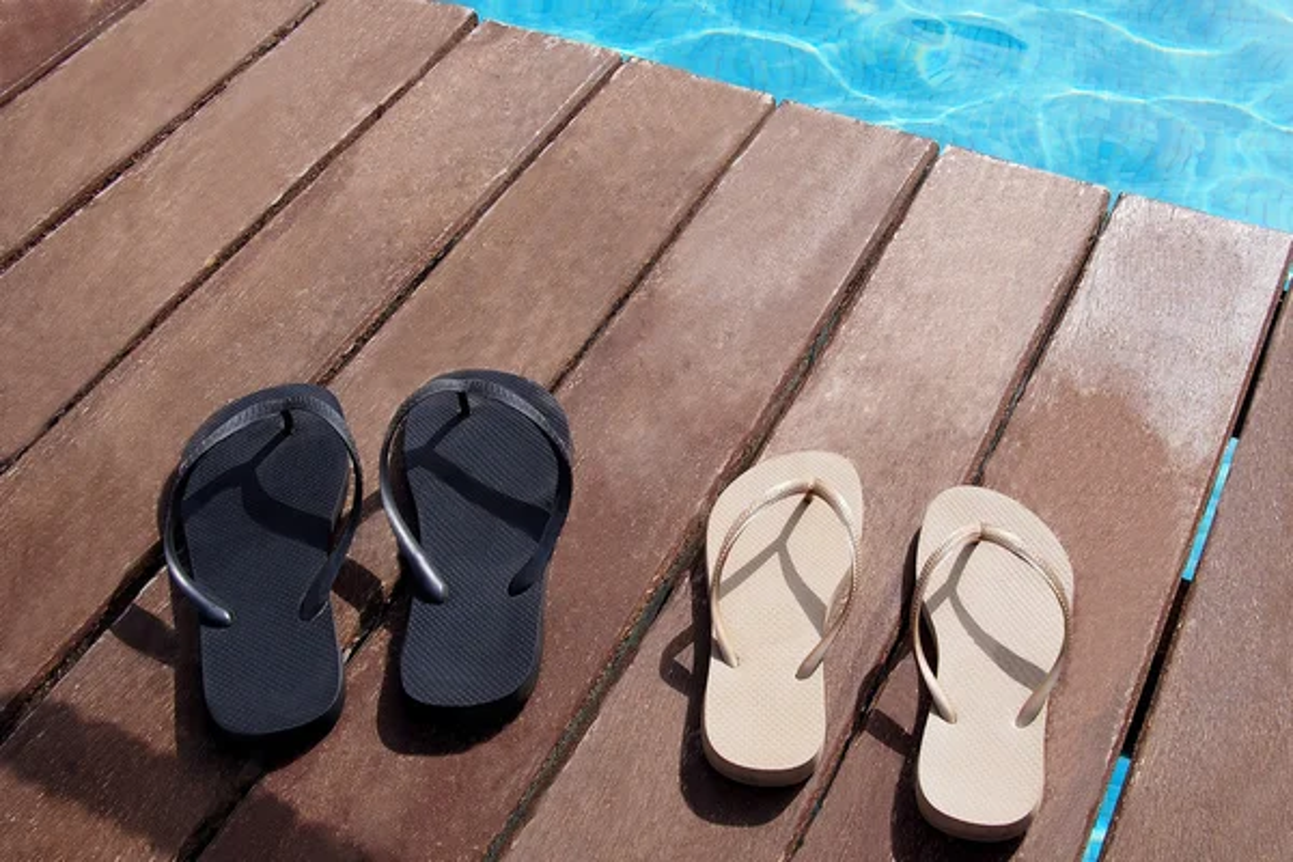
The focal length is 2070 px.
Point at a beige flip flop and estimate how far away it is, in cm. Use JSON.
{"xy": [988, 660], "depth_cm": 143.8}
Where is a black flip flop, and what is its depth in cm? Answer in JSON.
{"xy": [266, 557], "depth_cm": 149.1}
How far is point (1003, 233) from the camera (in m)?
1.753
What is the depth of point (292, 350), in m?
1.654
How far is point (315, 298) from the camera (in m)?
1.693
